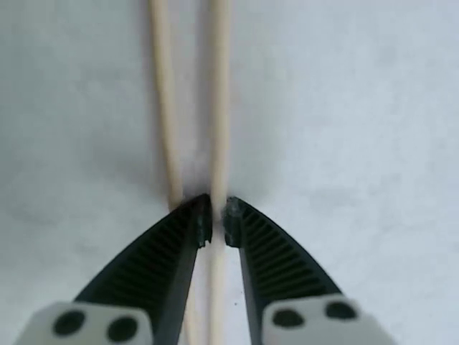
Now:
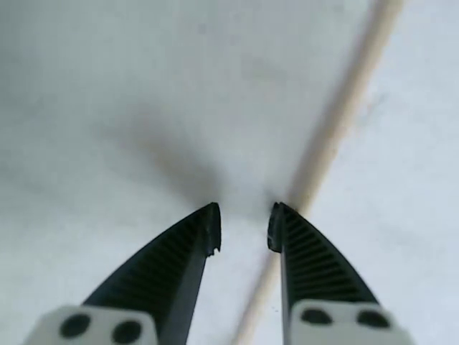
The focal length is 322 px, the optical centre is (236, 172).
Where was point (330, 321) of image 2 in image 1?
on the gripper
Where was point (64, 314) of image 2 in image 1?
on the gripper
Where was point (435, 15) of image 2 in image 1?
out of view
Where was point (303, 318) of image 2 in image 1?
on the gripper
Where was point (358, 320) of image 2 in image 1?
on the gripper
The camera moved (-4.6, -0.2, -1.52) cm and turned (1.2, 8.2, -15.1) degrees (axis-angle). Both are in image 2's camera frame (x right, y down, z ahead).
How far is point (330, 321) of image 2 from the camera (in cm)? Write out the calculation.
Match in image 1: it moves with the camera, so can't triangulate
Depth by eye: about 7.5 cm
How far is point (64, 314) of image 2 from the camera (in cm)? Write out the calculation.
Match in image 1: it moves with the camera, so can't triangulate
Depth by eye: about 7.8 cm
